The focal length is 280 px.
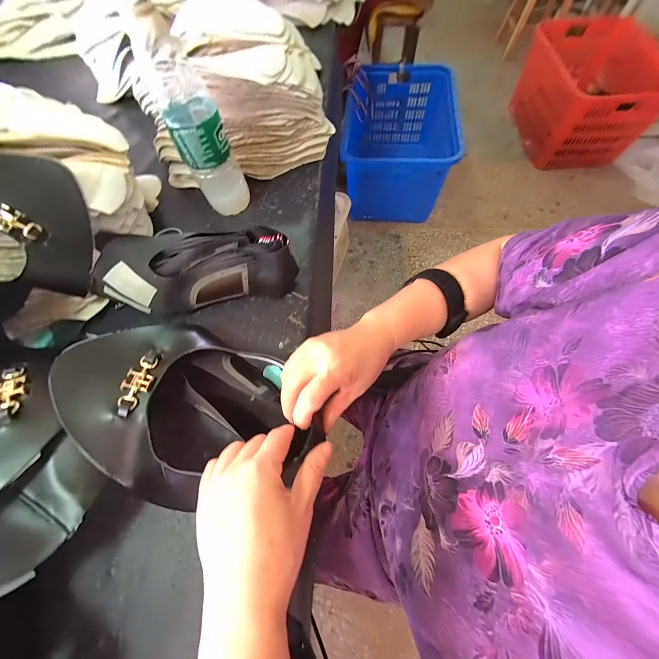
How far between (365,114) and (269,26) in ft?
3.44

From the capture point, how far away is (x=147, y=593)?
0.26 m

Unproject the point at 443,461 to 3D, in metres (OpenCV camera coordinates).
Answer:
(0.085, 0.099, 0.208)

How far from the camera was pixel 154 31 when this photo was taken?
25.7cm

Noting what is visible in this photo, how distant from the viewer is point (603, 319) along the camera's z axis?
0.16 m

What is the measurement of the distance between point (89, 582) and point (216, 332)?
26.4 cm

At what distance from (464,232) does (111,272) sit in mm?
1344

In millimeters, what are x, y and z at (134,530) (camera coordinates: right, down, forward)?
(-193, 199, 275)

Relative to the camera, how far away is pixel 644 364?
14.3 centimetres

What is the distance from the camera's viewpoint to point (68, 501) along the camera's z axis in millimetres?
241

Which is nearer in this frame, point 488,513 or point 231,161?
point 488,513

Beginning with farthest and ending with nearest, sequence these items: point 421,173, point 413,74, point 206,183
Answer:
point 413,74
point 421,173
point 206,183

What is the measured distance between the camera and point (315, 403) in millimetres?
208

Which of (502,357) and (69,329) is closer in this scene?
(502,357)

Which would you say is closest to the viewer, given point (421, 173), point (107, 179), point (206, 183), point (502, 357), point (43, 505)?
point (502, 357)

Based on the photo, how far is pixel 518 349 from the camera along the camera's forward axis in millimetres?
198

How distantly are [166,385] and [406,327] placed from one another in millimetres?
258

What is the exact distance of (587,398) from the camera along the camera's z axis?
153 millimetres

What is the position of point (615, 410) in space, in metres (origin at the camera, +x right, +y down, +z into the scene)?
(0.142, 0.040, 0.139)

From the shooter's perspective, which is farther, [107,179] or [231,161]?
[231,161]

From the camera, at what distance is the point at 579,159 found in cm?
131.9

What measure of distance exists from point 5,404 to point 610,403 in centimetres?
44.0

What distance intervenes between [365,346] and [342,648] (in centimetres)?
100.7
